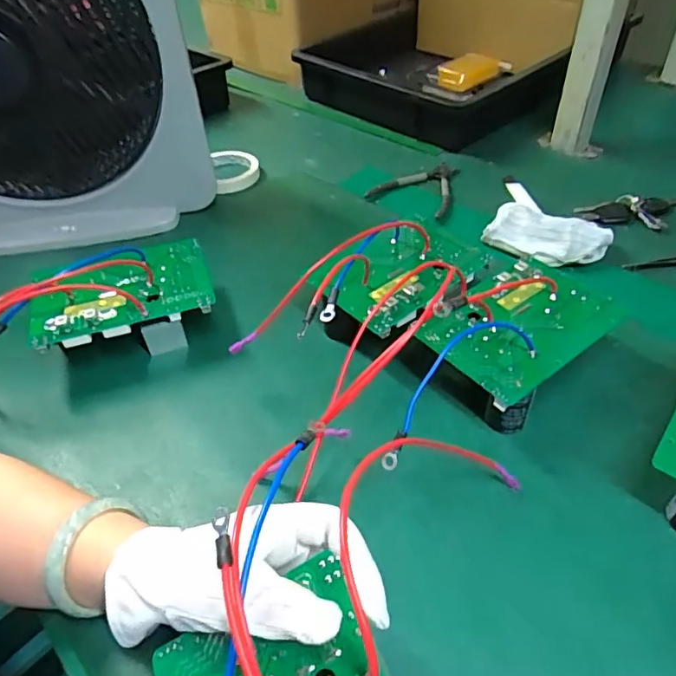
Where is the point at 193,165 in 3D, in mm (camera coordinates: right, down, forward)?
(-183, -218, 678)

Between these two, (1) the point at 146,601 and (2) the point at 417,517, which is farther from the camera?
(2) the point at 417,517

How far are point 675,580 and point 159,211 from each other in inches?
24.33

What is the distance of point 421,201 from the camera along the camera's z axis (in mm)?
684

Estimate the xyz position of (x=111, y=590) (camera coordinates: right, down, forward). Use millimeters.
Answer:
(-122, 136, 284)

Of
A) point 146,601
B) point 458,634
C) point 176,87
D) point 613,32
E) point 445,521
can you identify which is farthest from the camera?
point 613,32

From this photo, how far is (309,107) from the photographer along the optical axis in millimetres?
892

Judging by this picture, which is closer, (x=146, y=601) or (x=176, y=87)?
(x=146, y=601)

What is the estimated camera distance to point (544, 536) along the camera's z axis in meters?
0.37

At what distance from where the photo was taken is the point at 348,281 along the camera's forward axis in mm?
485

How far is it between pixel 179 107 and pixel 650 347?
0.56 meters

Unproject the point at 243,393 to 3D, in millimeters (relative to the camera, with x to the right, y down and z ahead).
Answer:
(-83, 49, 469)

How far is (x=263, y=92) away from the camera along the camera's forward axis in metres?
0.96

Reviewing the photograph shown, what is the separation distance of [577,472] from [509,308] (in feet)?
0.48

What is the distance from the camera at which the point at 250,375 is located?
19.06 inches

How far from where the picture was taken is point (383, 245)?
20.65 inches

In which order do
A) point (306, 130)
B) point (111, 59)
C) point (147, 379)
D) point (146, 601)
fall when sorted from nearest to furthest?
point (146, 601), point (147, 379), point (111, 59), point (306, 130)

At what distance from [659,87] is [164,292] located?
36.00 inches

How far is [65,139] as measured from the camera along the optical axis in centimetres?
59.1

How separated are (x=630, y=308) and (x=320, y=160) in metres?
0.45

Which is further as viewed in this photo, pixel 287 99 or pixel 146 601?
pixel 287 99

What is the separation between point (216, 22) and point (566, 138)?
0.68 metres

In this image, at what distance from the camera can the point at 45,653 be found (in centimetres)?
67.1
